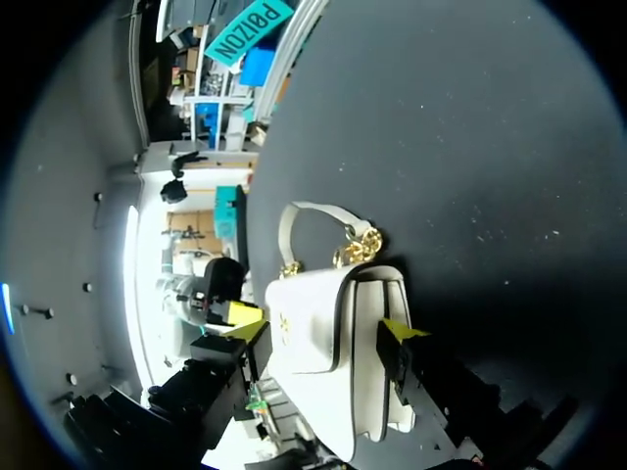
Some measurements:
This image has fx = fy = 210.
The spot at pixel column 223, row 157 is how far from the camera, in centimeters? 309.0
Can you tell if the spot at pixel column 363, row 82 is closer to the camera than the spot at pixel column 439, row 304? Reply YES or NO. NO
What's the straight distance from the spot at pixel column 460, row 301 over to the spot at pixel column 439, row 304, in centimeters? 1.4
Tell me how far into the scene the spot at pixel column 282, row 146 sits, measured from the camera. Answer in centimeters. 35.3
